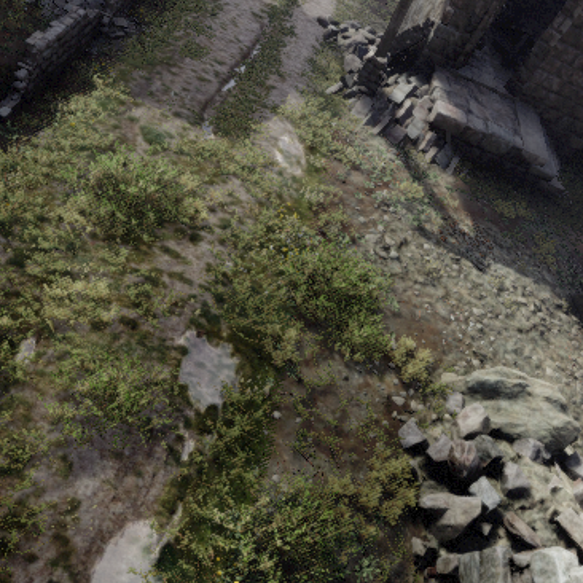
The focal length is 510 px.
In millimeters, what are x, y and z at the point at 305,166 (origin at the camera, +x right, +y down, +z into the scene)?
(326, -2636, 10865)

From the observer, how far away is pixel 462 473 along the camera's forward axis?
678cm

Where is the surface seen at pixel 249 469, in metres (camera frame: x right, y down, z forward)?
(-0.50, 2.19, 6.29)

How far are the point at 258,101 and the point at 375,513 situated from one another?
9.06 metres

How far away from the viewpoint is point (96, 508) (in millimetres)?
5544

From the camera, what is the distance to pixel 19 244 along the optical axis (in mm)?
7302

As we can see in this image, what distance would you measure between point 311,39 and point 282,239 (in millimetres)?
8249

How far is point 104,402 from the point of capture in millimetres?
6118

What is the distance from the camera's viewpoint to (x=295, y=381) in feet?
24.6

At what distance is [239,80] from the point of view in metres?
12.0

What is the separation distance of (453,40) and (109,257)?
11.1 metres

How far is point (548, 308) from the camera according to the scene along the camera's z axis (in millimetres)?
10869

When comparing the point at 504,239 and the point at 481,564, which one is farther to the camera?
the point at 504,239

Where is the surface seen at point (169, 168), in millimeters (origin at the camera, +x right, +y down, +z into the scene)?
(-2058, -2116, 9047)

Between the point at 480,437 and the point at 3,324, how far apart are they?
658cm

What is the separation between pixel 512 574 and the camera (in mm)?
4804

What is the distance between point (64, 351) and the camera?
21.5ft

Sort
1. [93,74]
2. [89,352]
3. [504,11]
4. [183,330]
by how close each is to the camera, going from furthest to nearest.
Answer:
[504,11] > [93,74] > [183,330] > [89,352]

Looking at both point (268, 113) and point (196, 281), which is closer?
point (196, 281)

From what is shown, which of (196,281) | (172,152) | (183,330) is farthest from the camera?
(172,152)

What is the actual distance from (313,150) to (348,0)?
8995 millimetres

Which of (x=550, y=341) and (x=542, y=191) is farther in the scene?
(x=542, y=191)

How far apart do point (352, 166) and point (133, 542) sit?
8812mm
